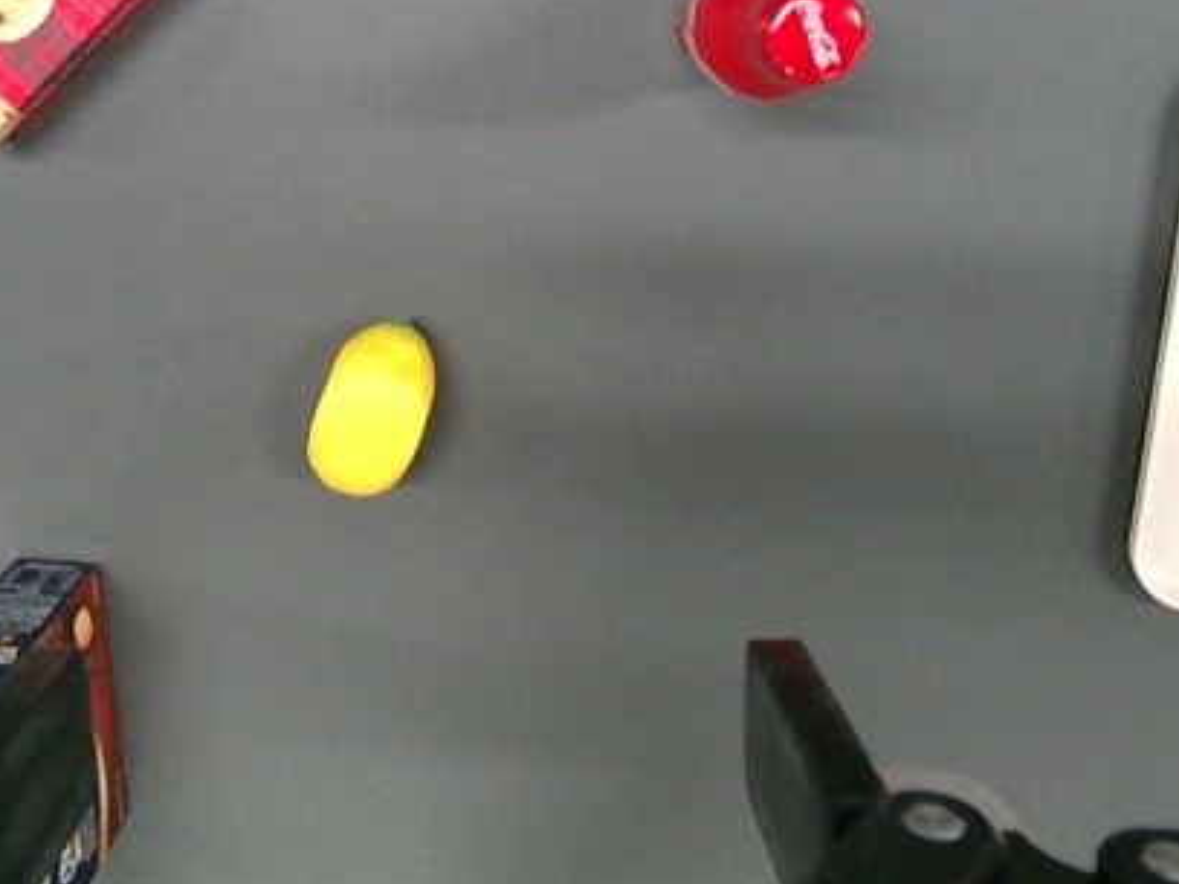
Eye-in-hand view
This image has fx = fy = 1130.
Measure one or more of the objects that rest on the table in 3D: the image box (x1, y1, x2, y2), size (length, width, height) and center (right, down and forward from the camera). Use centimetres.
- yellow mango: [307, 322, 435, 499]; [7.5, 4.7, 4.7]; [-9.6, -1.9, 50.7] cm

